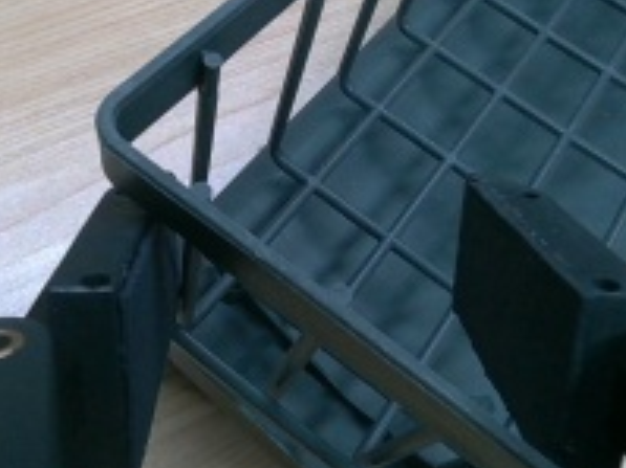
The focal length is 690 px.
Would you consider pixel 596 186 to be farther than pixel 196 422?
Yes

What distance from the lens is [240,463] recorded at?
0.168 m

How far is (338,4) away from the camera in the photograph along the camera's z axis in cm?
24.1

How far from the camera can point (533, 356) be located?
8.5 cm

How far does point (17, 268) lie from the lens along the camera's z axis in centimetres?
17.6

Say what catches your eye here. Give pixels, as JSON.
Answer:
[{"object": "dark grey wire basket", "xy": [567, 48]}]

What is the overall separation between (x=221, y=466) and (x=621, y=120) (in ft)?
0.547

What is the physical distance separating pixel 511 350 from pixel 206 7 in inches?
6.90

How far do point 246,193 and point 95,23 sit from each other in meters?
0.083

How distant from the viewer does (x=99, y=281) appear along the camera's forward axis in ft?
0.253

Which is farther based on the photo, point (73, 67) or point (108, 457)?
point (73, 67)

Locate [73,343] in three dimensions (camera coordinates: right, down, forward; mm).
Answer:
(-27, 12, 75)

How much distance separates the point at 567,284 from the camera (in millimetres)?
78

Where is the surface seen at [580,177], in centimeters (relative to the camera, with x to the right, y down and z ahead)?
(8.2, -1.8, 21.7)

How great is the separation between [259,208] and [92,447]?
0.366 feet

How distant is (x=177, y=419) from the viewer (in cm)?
16.8

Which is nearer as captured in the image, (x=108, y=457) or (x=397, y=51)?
(x=108, y=457)

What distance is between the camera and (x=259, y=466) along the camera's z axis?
0.552 feet
